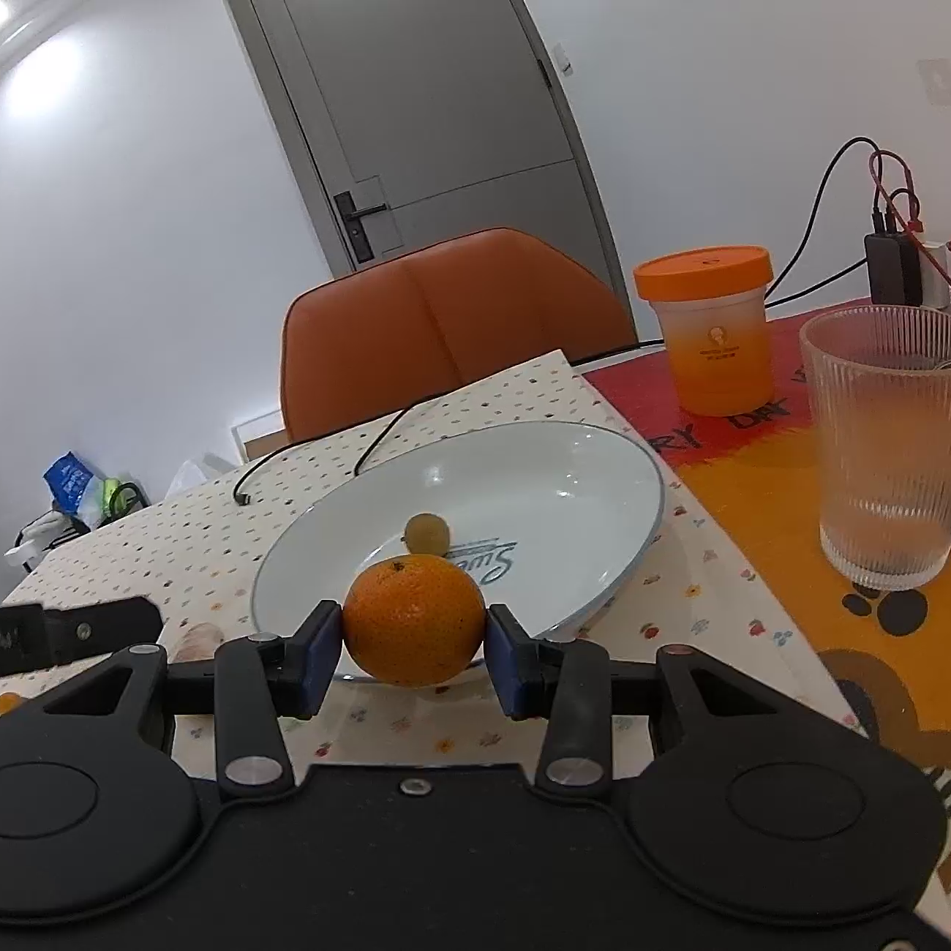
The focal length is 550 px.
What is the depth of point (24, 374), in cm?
175.3
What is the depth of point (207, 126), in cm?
143.3
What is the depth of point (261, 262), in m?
1.642
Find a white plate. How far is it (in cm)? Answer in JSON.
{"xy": [552, 510], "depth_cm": 29.8}
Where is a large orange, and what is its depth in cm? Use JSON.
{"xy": [414, 612], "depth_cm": 12.3}
